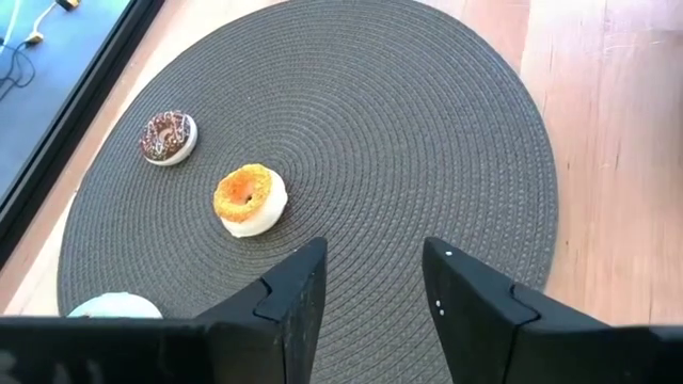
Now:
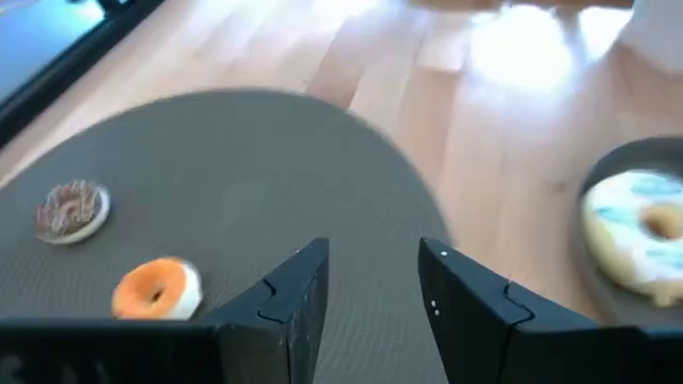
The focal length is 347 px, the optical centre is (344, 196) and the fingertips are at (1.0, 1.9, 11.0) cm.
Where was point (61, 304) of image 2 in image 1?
[175, 213]
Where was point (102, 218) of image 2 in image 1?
[194, 139]
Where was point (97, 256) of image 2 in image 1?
[196, 172]
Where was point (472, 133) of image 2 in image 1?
out of view
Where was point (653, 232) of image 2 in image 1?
out of view
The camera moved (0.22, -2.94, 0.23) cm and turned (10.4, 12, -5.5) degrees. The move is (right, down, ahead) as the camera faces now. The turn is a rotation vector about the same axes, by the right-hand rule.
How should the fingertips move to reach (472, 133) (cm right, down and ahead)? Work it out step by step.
In image 1: out of view, so can't triangulate
Estimated depth ≈ 30.3 cm
Right of the camera = (x − centre x) × depth / focal length = (472 − 344) × 30.3 / 347 = 11.2 cm
Down from the camera = (y − centre y) × depth / focal length = (133 − 196) × 30.3 / 347 = -5.5 cm
From the fingertips = (right, down, depth) − fingertips = (11.2, -5.5, 30.3) − (1.0, 1.9, 11.0) = (10.2, -7.4, 19.3) cm
Would closing now pinch that exact spot? no
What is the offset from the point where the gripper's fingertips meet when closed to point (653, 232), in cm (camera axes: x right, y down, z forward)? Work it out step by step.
In image 1: out of view, so can't triangulate
Estimated depth ≈ 21.2 cm
Right of the camera ≈ 19.2 cm
Down from the camera ≈ 2.2 cm
From the fingertips = (right, down, depth) − fingertips = (19.2, 2.2, 21.2) − (1.0, 1.9, 11.0) = (18.2, 0.3, 10.2) cm
Would closing now pinch that exact spot? no
